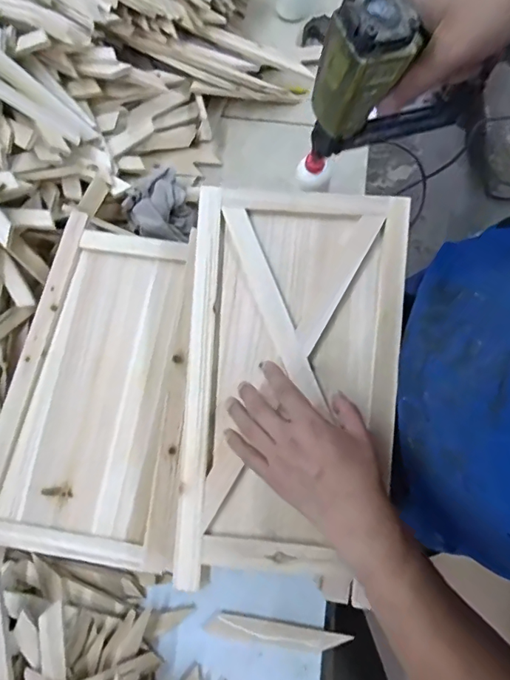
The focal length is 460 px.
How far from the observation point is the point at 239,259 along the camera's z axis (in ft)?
1.820

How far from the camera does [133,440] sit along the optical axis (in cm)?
59.2

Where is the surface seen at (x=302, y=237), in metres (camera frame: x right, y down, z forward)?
(0.058, -0.124, 0.557)

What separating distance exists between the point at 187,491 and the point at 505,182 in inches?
54.40

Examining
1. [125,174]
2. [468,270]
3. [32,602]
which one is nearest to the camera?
[468,270]

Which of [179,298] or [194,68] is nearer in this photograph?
[179,298]

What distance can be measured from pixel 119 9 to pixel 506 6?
24.98 inches

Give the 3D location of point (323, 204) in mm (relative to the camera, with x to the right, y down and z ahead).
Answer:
(83, -165, 562)

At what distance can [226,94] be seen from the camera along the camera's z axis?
78.7 cm

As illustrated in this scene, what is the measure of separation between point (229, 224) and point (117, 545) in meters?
0.417

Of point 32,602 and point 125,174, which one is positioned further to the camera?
point 125,174

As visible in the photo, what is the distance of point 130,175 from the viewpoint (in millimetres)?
752

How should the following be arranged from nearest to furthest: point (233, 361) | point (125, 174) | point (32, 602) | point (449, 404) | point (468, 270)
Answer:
1. point (449, 404)
2. point (468, 270)
3. point (233, 361)
4. point (32, 602)
5. point (125, 174)

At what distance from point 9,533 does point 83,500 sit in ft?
0.306

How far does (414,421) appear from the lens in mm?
434

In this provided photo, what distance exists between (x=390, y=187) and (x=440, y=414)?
1286mm

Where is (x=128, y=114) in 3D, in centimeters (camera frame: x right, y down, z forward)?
(-21.1, -37.6, 76.9)

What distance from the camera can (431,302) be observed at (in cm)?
44.3

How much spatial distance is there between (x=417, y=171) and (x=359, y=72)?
1.282 meters

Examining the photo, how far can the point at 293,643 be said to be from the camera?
631 mm

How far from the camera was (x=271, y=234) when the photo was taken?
1.832 ft

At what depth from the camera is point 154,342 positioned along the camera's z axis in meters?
0.622
